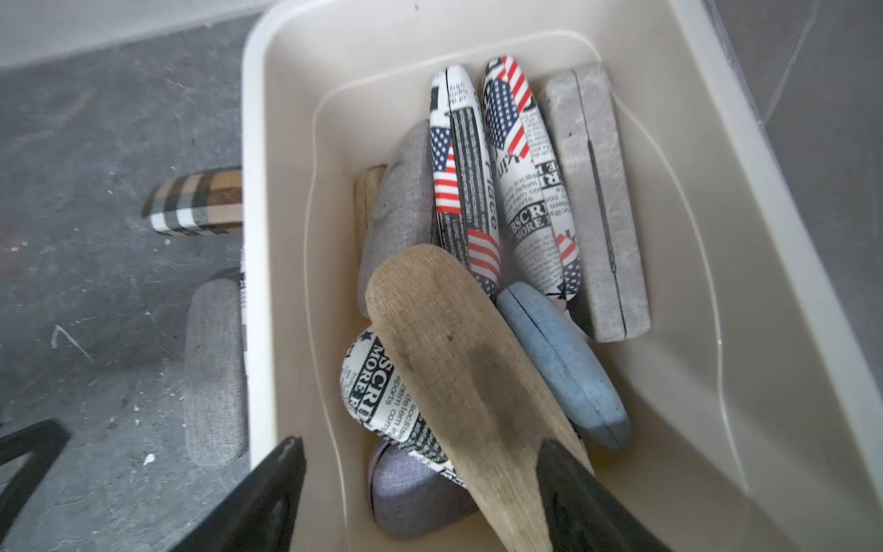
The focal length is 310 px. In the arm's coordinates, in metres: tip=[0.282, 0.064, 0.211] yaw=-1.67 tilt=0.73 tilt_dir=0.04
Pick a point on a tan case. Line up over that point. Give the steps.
Tan case: at (459, 362)
Spot straight below the gripper: (438, 426)
Gap right in the picture ~ 0.010 m
Gap up in the picture ~ 0.025 m
Picture right, in the arm's axes = (cos(yaw), sin(yaw)) = (cos(-1.67), sin(-1.67)) = (-0.099, -0.995)
Picture up, in the arm's axes = (-sin(yaw), cos(yaw)) = (0.995, -0.099)
Move = gap right * picture right + gap up * picture up = 0.010 * (-0.099, -0.995) + 0.025 * (0.995, -0.099) = (0.024, -0.012) m
Goal = tip + move = (0.282, 0.064) + (0.024, -0.012) = (0.306, 0.052) m
Distance to move = sqrt(0.024**2 + (-0.012)**2) = 0.027 m
Lined up before the move (within 0.02 m)? 0.027 >= 0.02, so no
